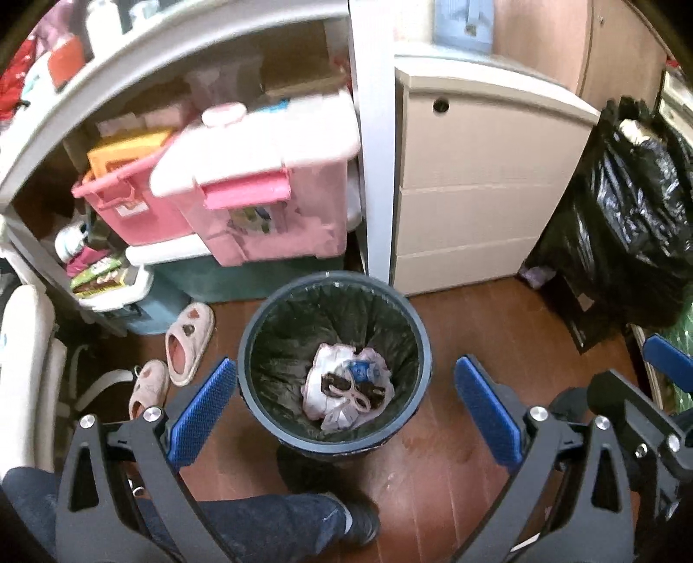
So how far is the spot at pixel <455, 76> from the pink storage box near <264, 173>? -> 0.259m
